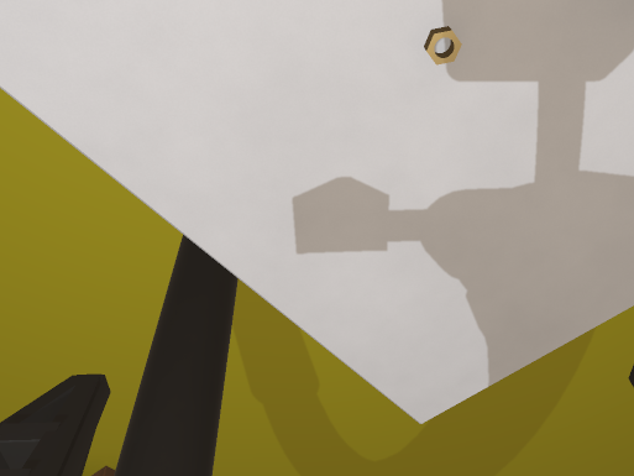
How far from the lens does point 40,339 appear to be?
3.866 feet

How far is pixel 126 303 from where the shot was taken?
1.134 meters

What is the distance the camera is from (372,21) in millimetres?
238

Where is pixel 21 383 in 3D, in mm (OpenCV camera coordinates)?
(-625, 310, 1247)

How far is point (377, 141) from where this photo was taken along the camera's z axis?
0.267 meters

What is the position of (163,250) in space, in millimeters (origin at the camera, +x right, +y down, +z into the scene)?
(-278, 23, 1067)

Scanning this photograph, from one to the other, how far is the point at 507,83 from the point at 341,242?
0.362ft

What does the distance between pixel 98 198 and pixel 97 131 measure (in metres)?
0.791

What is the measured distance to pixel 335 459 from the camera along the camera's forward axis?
143.7cm

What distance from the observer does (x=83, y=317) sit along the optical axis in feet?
3.771

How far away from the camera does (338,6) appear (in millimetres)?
234

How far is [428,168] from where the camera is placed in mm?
276

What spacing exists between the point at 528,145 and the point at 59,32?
0.208m
